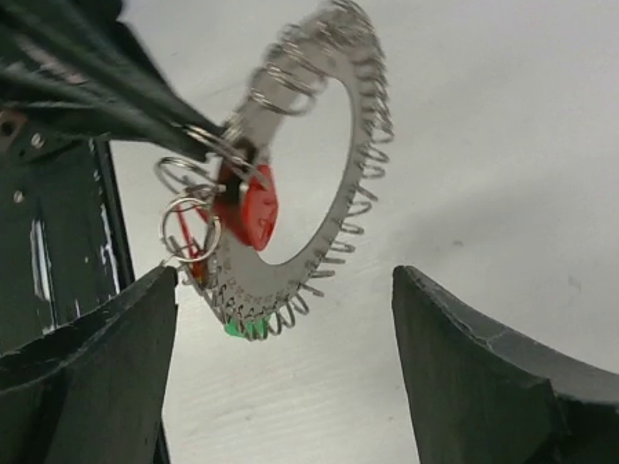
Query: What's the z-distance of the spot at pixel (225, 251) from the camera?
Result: Estimated at 20.0 centimeters.
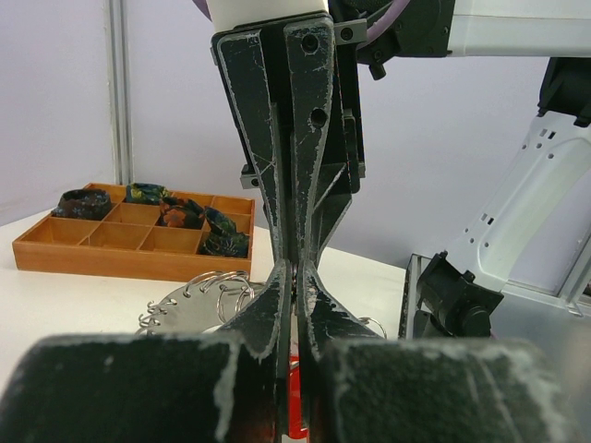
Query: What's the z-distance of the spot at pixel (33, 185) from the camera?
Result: Estimated at 70.2 centimeters.
